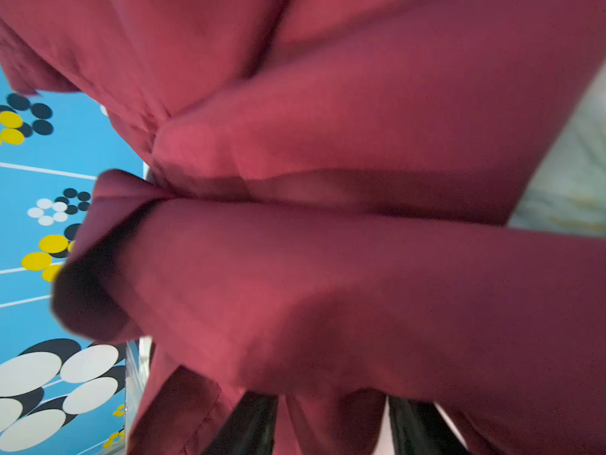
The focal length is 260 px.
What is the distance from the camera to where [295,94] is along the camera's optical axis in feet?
0.203

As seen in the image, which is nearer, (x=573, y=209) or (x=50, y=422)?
(x=573, y=209)

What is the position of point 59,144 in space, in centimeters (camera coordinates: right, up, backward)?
(-31.3, 10.1, -36.1)

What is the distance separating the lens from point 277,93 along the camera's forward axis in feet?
0.213

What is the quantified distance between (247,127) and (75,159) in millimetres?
425

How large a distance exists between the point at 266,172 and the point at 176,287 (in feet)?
0.139

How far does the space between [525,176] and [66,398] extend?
782mm

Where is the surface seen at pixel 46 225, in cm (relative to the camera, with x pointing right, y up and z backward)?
(-35.7, 0.3, -39.5)

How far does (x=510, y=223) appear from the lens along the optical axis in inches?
2.34

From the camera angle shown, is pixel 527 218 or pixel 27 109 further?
pixel 27 109

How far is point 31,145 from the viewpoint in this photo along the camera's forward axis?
13.66 inches

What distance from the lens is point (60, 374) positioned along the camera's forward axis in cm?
52.0

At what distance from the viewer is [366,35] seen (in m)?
0.053

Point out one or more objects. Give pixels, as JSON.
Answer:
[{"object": "cloth", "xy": [341, 275]}]

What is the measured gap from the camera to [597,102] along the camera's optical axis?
0.046 m

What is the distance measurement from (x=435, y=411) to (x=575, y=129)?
0.235ft

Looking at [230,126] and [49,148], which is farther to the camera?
[49,148]

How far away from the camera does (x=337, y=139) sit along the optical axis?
6.2cm
